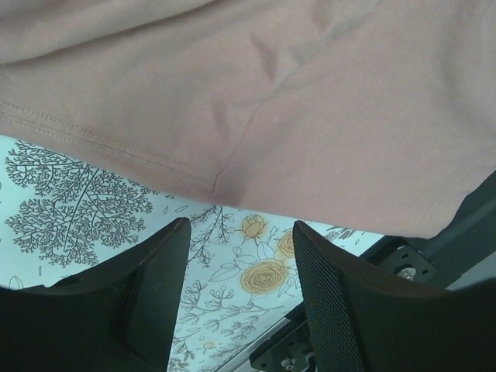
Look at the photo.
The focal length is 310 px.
The pink fabric at (345, 112) on the left side of the tool? -> nope
How far forward along the gripper's pointing direction does the pink fabric at (345, 112) sit relative to the gripper's fingertips? -> 0.068 metres
